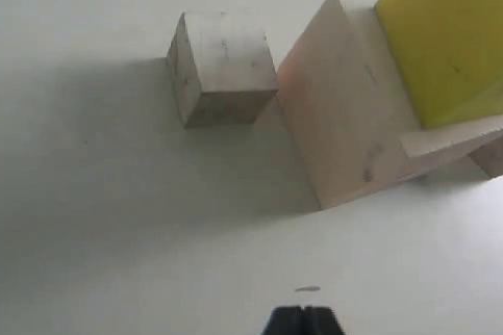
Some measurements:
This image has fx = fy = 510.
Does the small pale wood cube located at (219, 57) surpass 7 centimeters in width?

no

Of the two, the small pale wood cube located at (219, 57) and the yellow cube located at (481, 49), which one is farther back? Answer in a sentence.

I'd go with the small pale wood cube.

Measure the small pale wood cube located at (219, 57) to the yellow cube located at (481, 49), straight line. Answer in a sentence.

It's about 11.3 centimeters.

